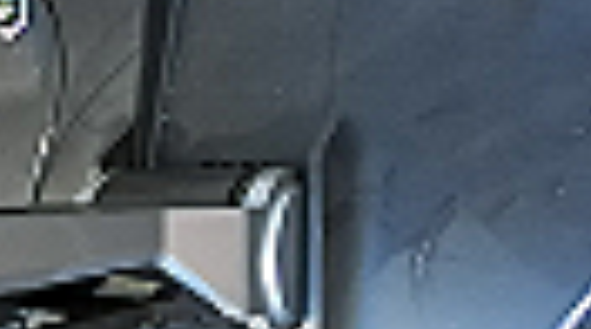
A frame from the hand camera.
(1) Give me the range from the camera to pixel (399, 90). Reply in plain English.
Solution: The z-distance from the camera to pixel (399, 90) is 50.5 cm.
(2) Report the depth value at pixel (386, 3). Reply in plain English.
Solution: Measured from the camera, pixel (386, 3) is 51.8 cm away.
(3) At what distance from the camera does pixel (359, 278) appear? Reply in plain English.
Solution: Pixel (359, 278) has a depth from the camera of 49.4 cm.
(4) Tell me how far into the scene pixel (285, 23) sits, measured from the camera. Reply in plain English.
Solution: Looking through the camera, pixel (285, 23) is about 58.2 cm away.
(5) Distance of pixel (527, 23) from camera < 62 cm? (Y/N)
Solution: Y
